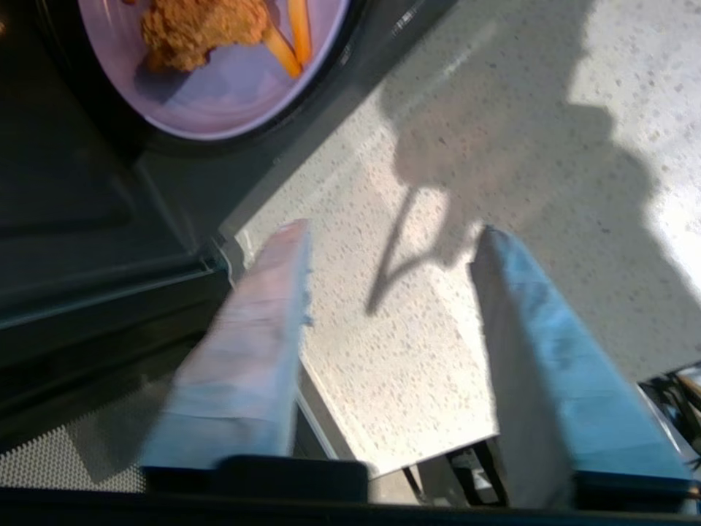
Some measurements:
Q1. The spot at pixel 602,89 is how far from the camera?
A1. approx. 0.255m

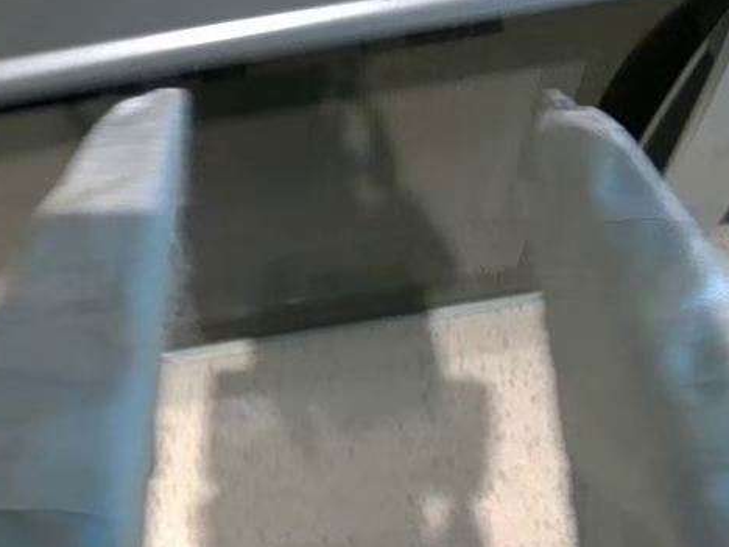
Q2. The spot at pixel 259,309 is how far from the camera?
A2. approx. 0.464m

